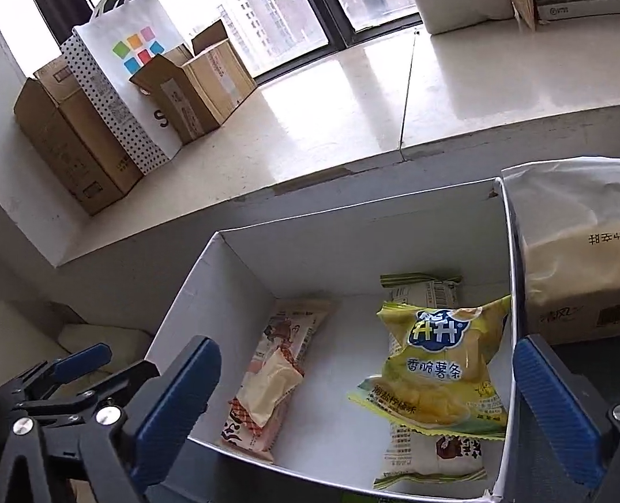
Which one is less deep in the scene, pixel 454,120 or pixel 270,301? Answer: Pixel 454,120.
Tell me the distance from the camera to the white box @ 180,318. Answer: Approx. 0.323 m.
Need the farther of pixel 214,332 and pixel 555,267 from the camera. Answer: Pixel 214,332.
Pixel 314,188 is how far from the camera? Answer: Approx. 0.350 m.
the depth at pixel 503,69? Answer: Approx. 0.309 m.
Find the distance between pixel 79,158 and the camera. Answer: Approx. 0.704 m.
